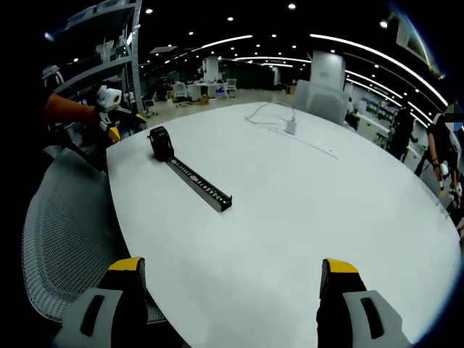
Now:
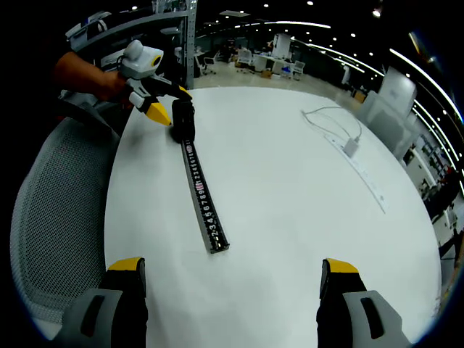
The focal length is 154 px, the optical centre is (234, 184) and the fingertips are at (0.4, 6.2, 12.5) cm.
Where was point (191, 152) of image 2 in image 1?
[177, 162]
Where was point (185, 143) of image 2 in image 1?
[168, 160]
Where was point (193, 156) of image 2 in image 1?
[180, 164]
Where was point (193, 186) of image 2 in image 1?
[189, 179]
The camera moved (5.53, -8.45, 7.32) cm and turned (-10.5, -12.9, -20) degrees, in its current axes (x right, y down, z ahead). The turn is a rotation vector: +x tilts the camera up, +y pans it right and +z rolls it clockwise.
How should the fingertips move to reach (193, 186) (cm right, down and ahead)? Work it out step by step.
Match in image 1: (189, 179)
Lens distortion: small
Without the rotation = (189, 179) rotated by (10.5, 12.9, 20) degrees = (233, 142)
Disparity in y = 142 - 186 = -44 px
Pixels from centre = 142 - 184 = -42 px
Depth = (focal length · move down - pixels from centre · move ahead) / disparity = (154 · (-8.45) - (-42) · 7.32) / (-44) = (-1301.3 - (-307.44)) / (-44) = -993.86 / (-44) = 22.6 cm
Right of the camera = (x - centre x) · depth / focal length = (193 - 234) · 22.6 / 154 = -6.0 cm
Down from the camera = (y - centre y) · depth / focal length = (186 - 184) · 22.6 / 154 = 0.3 cm
Offset = (right, down, depth) - fingertips = (-6.0, 0.3, 22.6) - (0.4, 6.2, 12.5) = (-6.4, -5.9, 10.1) cm
Would closing now pinch that exact spot? no
